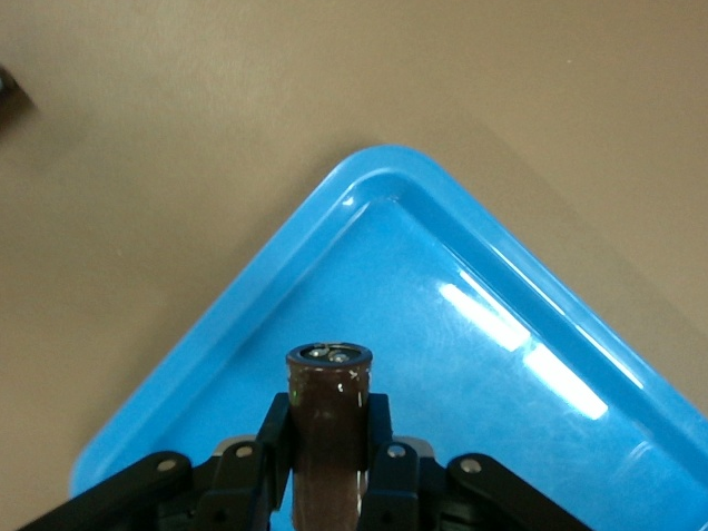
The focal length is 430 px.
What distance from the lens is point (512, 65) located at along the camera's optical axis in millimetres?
239

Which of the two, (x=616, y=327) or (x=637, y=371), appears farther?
(x=616, y=327)

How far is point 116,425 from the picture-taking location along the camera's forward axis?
218mm

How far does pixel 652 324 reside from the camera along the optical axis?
0.25 metres

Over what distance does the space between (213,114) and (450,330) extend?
0.591 feet

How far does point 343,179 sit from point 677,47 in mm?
205

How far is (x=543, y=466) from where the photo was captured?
0.26 metres

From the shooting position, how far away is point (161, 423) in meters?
0.23

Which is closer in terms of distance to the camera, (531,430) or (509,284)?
(509,284)

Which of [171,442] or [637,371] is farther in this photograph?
[171,442]

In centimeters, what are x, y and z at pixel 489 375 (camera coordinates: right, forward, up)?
(7.9, 25.0, -6.4)

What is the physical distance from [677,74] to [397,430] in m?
0.26

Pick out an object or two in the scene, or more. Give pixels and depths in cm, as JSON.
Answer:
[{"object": "dark brown capacitor", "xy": [328, 428], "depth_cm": 13.8}, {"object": "tray floor", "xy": [477, 365], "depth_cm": 24.9}]

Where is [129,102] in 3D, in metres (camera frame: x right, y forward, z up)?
(-0.123, 0.238, 0.089)

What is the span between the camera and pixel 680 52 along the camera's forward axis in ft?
0.79

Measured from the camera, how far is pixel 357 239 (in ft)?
0.80

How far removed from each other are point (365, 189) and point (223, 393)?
141 mm

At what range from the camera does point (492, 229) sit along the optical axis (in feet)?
0.70
